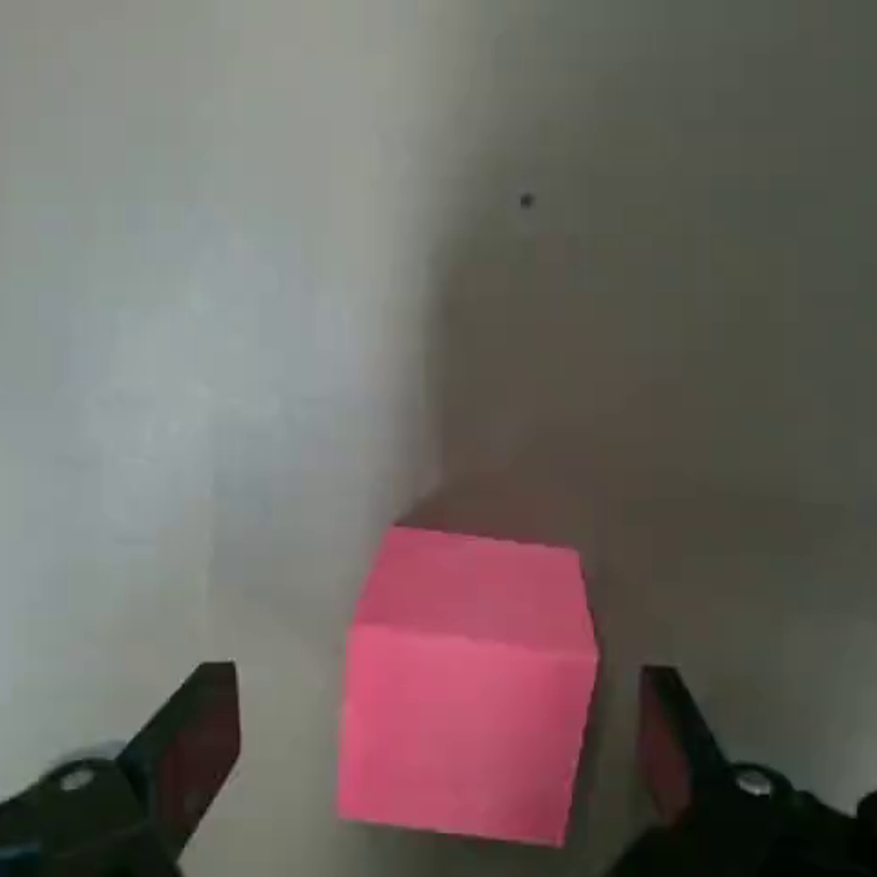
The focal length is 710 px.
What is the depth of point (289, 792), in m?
0.261
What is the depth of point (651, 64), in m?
0.183
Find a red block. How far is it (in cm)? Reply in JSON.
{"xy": [470, 644], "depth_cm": 16.6}
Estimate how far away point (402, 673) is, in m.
0.169
